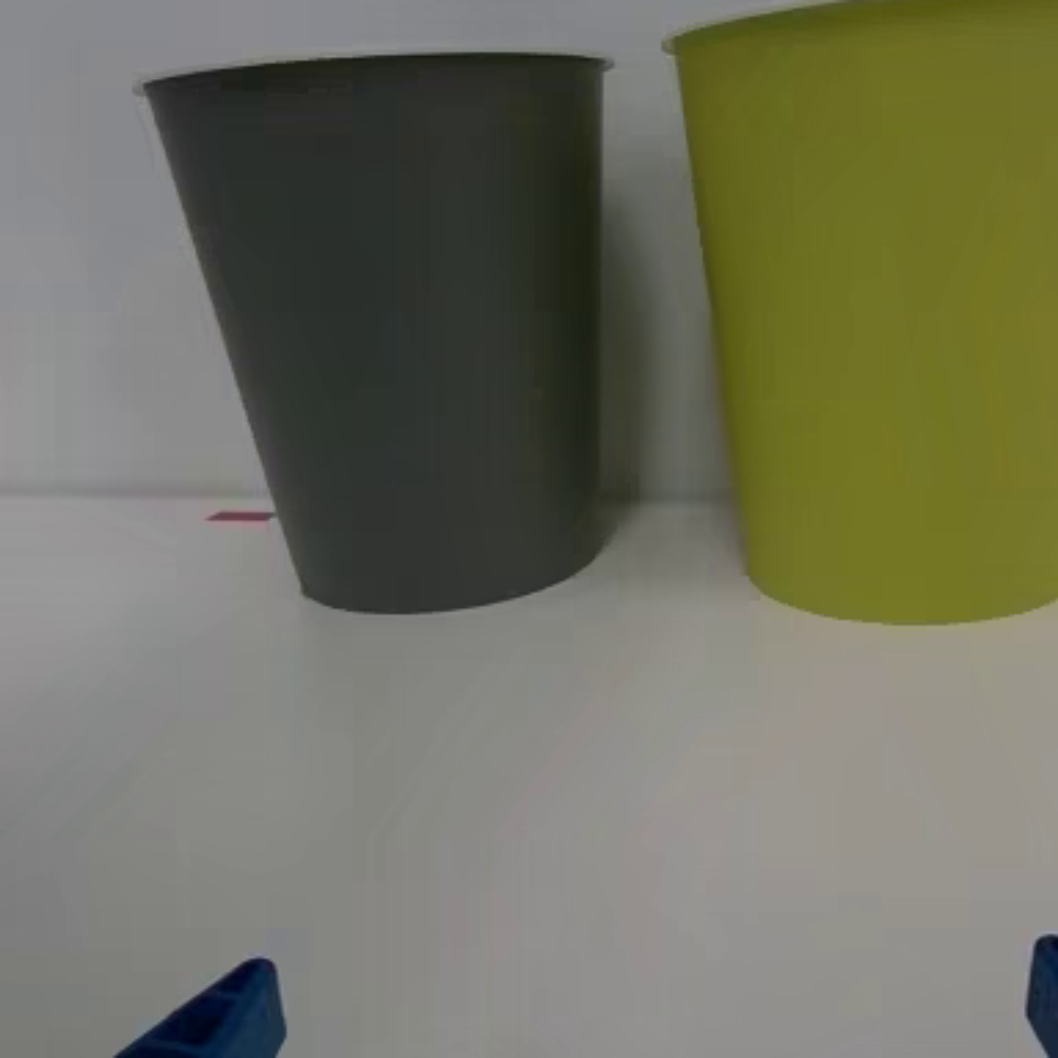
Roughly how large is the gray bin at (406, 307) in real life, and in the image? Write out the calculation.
Actual size ~ 22.8 cm
Edge pixels: (374, 56), (391, 609)
Size in pixels = sqrt((391 - 374)**2 + (609 - 56)**2) = 553 px
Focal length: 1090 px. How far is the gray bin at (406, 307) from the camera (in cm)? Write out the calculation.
Distance = focal length * actual size / size in pixels = 1090 * 22.8 / 553 = 44.9 cm
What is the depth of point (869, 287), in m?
0.40
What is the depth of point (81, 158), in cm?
62.9
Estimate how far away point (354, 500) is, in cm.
48.2
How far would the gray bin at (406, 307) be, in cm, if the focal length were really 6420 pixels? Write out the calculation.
Distance = focal length * actual size / size in pixels = 6420 * 22.8 / 553 = 264.7 cm
